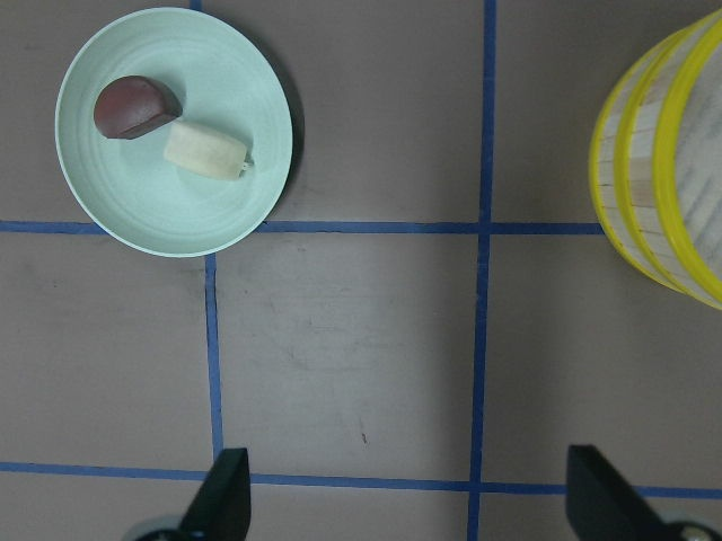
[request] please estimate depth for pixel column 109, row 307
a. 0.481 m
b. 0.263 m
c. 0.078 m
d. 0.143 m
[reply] a
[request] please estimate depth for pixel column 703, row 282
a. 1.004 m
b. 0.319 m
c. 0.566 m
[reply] b
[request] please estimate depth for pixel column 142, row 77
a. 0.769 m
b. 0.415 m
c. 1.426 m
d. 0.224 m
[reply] b
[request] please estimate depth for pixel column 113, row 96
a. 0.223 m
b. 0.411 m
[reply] b
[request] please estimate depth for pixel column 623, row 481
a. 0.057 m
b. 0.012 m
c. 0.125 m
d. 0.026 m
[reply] c
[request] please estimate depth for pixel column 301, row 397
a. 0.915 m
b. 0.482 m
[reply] b
